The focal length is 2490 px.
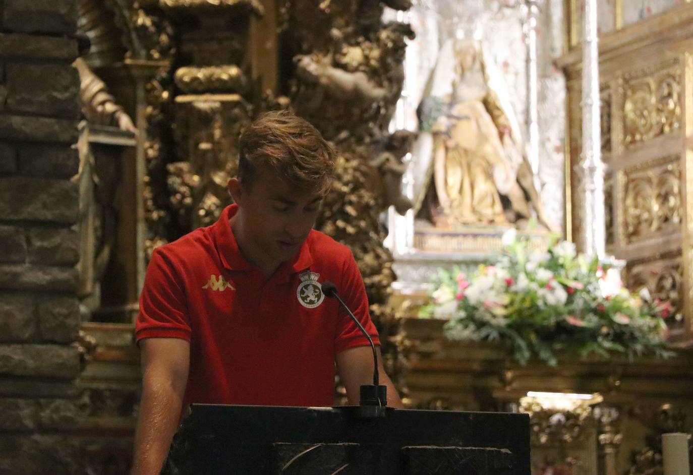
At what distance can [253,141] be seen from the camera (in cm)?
486

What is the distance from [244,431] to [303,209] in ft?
3.33

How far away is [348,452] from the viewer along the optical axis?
13.3 feet

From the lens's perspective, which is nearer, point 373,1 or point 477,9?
point 373,1

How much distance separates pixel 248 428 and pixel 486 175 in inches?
605

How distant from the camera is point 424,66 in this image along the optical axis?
19.6 m

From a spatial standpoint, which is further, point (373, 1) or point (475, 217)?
point (475, 217)

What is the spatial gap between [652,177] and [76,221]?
36.3ft

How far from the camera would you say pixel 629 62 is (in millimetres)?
18669

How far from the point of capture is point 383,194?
9.77 meters

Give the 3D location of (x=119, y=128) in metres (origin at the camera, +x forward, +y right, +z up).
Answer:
(9.74, -0.88, 0.43)

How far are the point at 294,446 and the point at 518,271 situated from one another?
1022 centimetres

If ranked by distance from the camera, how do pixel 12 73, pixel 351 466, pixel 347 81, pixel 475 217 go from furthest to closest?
pixel 475 217
pixel 347 81
pixel 12 73
pixel 351 466

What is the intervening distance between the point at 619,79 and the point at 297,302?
13.8 m

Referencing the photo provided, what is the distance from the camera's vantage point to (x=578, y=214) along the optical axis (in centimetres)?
1937

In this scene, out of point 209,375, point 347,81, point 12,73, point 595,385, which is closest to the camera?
point 209,375

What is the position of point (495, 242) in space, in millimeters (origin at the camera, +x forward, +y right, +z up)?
(18756, 1121, -40)

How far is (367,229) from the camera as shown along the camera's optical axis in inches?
375

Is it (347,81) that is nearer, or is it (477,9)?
(347,81)

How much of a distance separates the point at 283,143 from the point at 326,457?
36.5 inches

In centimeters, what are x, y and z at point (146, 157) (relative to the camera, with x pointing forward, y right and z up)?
(978, -79, 32)

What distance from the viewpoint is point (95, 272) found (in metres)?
9.60

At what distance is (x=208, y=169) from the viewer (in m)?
9.35
